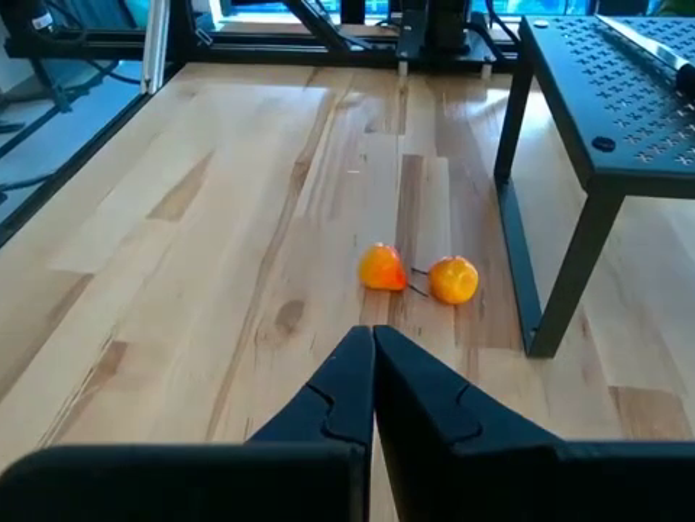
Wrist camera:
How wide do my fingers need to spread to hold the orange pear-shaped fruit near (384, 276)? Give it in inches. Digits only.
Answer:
1.2
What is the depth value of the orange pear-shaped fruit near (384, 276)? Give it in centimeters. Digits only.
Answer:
32.1
